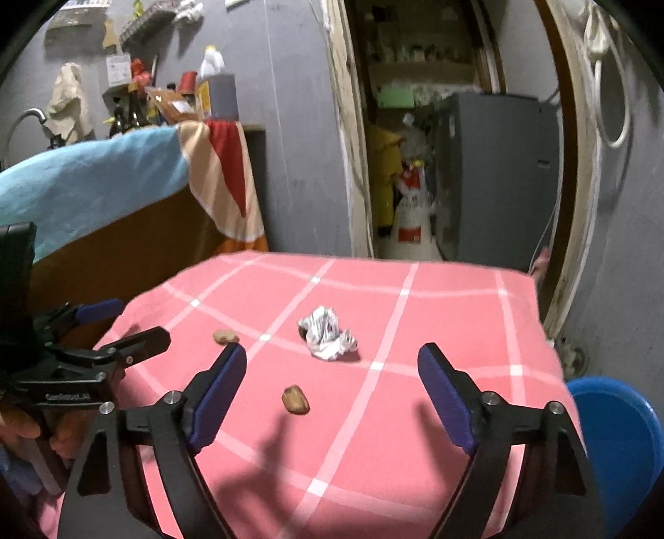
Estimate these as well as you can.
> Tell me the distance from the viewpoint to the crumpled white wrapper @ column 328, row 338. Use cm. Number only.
20.6
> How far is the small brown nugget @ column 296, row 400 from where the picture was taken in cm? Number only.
15.2
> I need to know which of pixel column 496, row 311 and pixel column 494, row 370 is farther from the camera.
pixel column 496, row 311
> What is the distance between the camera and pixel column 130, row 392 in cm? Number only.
15.6
